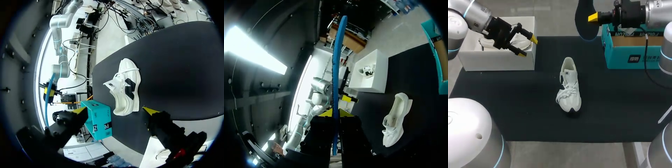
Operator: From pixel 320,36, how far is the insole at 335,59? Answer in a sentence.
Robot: Taking depth into account, pixel 320,36 and the insole at 335,59 are 16.5 feet apart.
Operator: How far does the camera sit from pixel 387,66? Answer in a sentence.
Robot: The camera depth at pixel 387,66 is 1.5 feet.
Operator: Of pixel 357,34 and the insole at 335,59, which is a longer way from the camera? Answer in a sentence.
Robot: Of pixel 357,34 and the insole at 335,59, the one farther from the camera is pixel 357,34.
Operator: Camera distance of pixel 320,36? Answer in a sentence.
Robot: The distance between the lens and pixel 320,36 is 13.2 feet.
